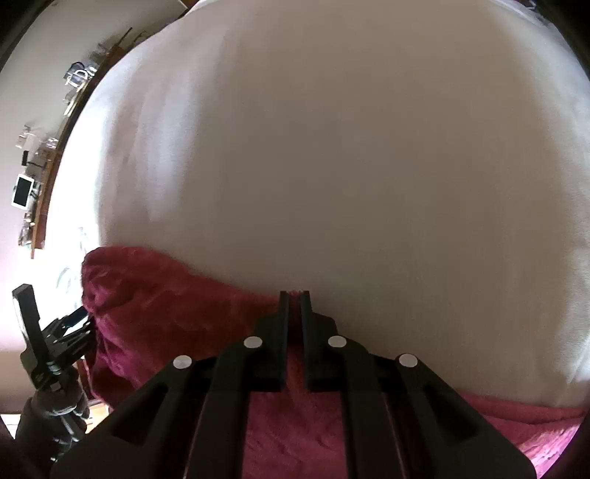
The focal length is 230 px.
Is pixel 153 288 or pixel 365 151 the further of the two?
pixel 153 288

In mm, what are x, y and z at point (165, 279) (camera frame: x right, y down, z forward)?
(-107, 31, 168)

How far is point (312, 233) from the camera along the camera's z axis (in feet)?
0.44

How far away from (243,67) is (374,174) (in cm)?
14.2

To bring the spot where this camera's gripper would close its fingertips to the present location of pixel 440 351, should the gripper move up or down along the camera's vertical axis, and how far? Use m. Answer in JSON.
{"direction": "down", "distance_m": 0.032}

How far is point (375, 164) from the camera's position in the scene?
0.12 meters

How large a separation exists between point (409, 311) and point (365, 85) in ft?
0.47

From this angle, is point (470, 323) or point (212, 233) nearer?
point (470, 323)

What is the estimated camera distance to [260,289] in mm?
148

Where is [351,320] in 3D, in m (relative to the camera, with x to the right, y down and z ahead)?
(0.036, 0.047, 0.127)

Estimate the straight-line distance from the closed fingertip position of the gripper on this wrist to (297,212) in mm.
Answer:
56

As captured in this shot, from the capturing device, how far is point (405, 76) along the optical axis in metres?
0.10

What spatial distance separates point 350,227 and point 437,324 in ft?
0.26

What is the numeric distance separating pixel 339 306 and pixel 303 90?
0.14m

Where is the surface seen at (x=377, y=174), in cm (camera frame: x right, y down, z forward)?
(4.8, -3.8, 11.7)

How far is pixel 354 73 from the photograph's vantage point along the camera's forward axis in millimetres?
115

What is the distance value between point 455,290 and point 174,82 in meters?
0.30

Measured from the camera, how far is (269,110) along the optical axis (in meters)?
0.14

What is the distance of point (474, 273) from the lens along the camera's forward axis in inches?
3.95

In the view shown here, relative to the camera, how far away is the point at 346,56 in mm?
115

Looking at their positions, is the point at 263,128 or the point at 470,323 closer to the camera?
the point at 470,323

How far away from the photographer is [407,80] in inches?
4.09

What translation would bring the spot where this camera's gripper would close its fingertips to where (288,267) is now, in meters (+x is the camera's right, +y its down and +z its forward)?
(-0.003, -0.021, 0.011)

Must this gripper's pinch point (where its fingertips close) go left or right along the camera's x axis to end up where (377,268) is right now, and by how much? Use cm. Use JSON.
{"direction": "right", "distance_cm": 4.7}

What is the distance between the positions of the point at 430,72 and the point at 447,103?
28 millimetres
